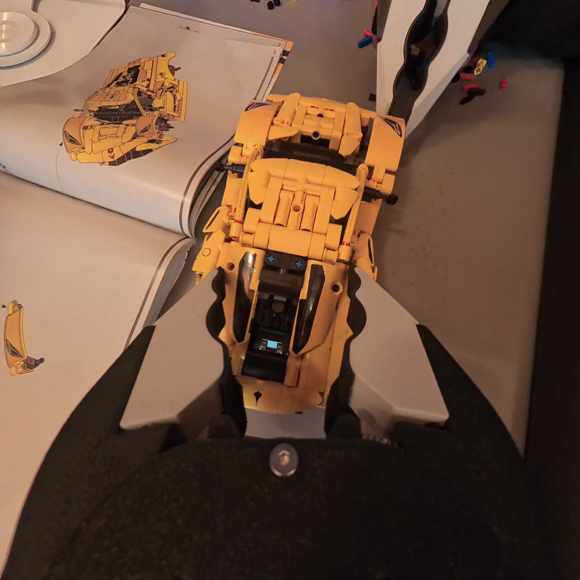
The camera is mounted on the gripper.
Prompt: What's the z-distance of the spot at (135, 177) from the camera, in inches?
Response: About 7.2in.

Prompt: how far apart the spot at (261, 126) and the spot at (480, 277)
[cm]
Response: roughly 21.6cm

